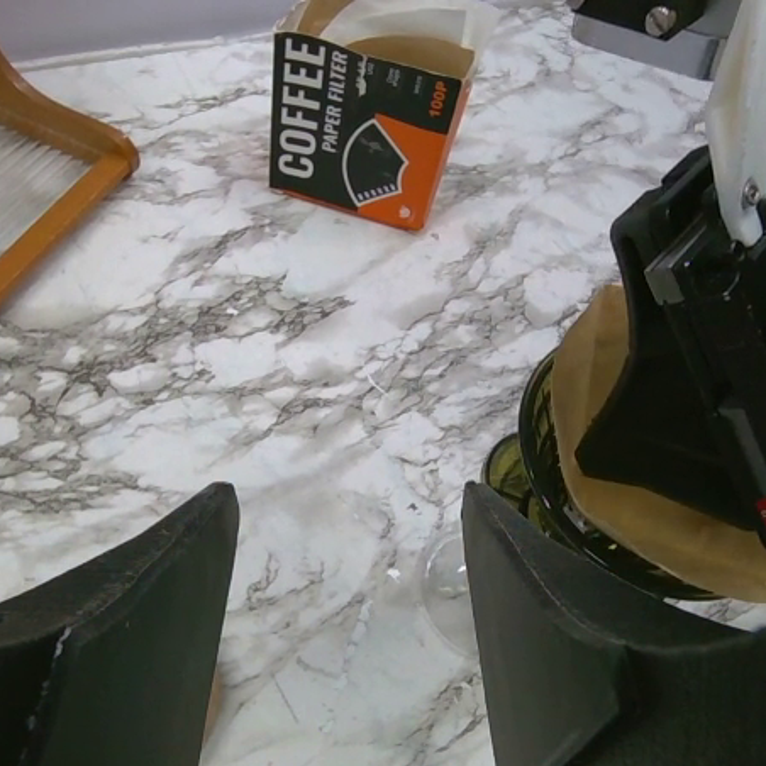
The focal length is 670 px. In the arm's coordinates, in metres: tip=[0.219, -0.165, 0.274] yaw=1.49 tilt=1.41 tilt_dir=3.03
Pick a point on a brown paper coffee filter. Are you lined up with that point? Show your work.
Brown paper coffee filter: pixel (719, 558)
Spot straight below the gripper: (290, 686)
Gap right in the picture ≈ 0.111 m
Gap up in the picture ≈ 0.002 m
Picture right, in the arm's axes = (cos(yaw), sin(yaw)) = (cos(1.49), sin(1.49)) = (0.081, 0.997)
Picture up, in the arm's axes = (-sin(yaw), cos(yaw)) = (-0.997, 0.081)
Move = gap right * picture right + gap up * picture up = 0.111 * (0.081, 0.997) + 0.002 * (-0.997, 0.081) = (0.007, 0.111) m
New position = tip + move = (0.219, -0.165) + (0.007, 0.111) = (0.226, -0.054) m
Length of the move = sqrt(0.007^2 + 0.111^2) = 0.111 m
Lined up (within 0.02 m)? 0.111 >= 0.02, so no
